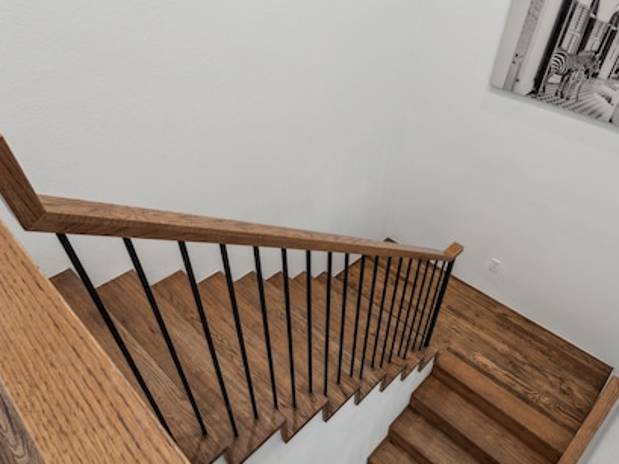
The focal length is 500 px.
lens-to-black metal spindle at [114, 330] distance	1.46 meters
